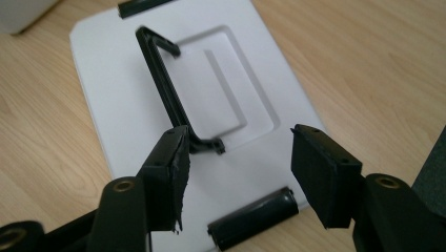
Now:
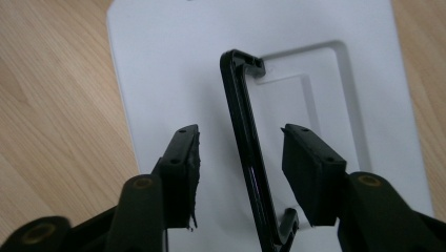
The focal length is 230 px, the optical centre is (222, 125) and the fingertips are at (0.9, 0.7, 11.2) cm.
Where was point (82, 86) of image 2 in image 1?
[54, 93]
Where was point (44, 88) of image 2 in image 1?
[24, 99]
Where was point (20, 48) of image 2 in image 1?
[7, 76]
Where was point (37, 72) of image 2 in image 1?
[19, 90]
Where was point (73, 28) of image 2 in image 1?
[47, 57]
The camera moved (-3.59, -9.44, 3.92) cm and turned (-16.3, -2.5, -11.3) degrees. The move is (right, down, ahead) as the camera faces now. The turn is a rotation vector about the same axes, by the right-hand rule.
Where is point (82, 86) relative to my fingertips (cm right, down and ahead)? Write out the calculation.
In image 1: (54, 93)
Lens distortion: small
With the camera's turn undone = (54, 93) rotated by (16.3, 2.5, 11.3) degrees = (69, -11)
Shift in y = -11 - 86 = -97 px
Pixels from centre = -11 - 125 = -136 px
Depth = (focal length · move down - pixels from centre · move ahead) / shift = (230 · (-9.44) - (-136) · 3.92) / (-97) = (-2171.2 - (-533.12)) / (-97) = -1638.08 / (-97) = 16.9 cm
Right of the camera = (x - centre x) · depth / focal length = (82 - 222) · 16.9 / 230 = -10.3 cm
Down from the camera = (y - centre y) · depth / focal length = (86 - 125) · 16.9 / 230 = -2.9 cm
From the fingertips = (right, down, depth) - fingertips = (-10.3, -2.9, 16.9) - (0.9, 0.7, 11.2) = (-11.2, -3.6, 5.7) cm
Would closing now pinch that exact spot? no
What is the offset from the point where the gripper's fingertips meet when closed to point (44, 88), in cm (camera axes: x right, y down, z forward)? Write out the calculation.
In image 1: (24, 99)
Lens distortion: small
With the camera's turn undone = (24, 99) rotated by (16.3, 2.5, 11.3) degrees = (38, -10)
Shift in y = -10 - 88 = -98 px
Pixels from centre = -10 - 125 = -135 px
Depth = (focal length · move down - pixels from centre · move ahead) / shift = (230 · (-9.44) - (-135) · 3.92) / (-98) = (-2171.2 - (-529.2)) / (-98) = -1642 / (-98) = 16.8 cm
Right of the camera ≈ -13.2 cm
Down from the camera ≈ -2.7 cm
From the fingertips = (right, down, depth) - fingertips = (-13.2, -2.7, 16.8) - (0.9, 0.7, 11.2) = (-14.1, -3.4, 5.6) cm
Would closing now pinch that exact spot? no
